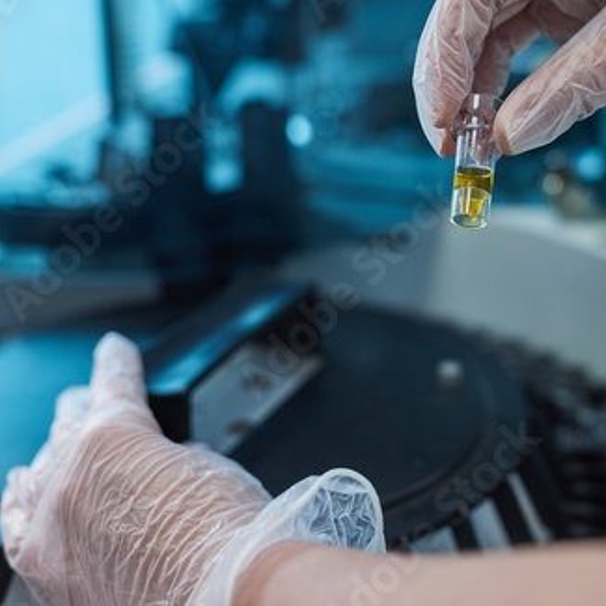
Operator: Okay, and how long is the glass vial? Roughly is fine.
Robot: 0.03 m.
